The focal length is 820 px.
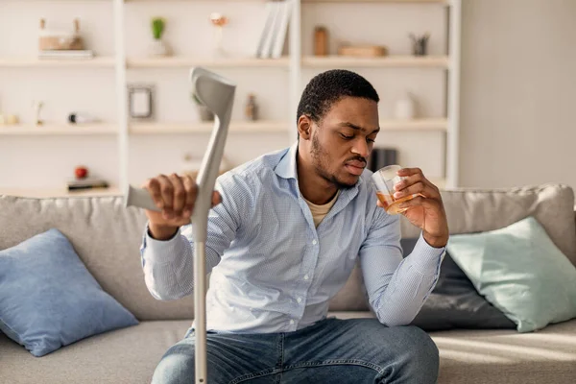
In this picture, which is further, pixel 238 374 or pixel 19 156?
pixel 19 156

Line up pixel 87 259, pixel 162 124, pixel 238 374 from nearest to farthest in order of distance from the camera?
pixel 238 374 → pixel 87 259 → pixel 162 124

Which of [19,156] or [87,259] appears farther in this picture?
[19,156]

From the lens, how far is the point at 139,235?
262 cm

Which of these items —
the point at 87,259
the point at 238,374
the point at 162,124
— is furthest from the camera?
the point at 162,124

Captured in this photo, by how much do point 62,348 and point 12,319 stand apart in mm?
161

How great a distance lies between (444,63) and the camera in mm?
5000

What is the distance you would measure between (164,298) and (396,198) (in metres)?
0.56

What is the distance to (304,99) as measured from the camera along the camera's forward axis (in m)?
2.22

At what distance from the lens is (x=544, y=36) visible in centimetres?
529

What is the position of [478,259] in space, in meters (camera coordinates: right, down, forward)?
(0.61, 0.22, 2.63)

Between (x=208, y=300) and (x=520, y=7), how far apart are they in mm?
3791

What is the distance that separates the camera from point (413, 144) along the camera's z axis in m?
5.23

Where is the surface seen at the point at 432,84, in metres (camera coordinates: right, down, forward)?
(0.92, -0.68, 5.23)

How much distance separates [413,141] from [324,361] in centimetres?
340

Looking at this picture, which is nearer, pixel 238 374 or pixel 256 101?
pixel 238 374

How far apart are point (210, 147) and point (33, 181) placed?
4.05 metres

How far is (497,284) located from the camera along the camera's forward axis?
102 inches

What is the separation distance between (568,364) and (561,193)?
2.63ft

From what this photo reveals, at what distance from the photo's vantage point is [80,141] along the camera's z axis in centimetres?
498

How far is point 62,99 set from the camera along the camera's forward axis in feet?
16.2

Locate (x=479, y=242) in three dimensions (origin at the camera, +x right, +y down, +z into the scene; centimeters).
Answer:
(62, 16, 268)

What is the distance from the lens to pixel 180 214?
1218 millimetres
